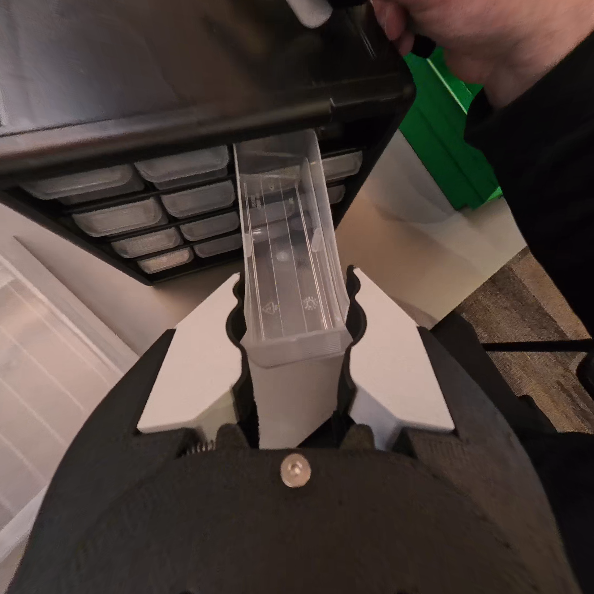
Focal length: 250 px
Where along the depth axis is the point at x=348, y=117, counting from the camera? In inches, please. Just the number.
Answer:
6.4
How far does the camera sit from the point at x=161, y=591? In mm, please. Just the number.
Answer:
36
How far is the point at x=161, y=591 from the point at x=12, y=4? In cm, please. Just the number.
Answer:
25.9
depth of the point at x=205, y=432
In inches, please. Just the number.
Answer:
2.5
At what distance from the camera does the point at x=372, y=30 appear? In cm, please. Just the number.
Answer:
16.8
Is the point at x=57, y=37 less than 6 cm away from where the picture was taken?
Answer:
No
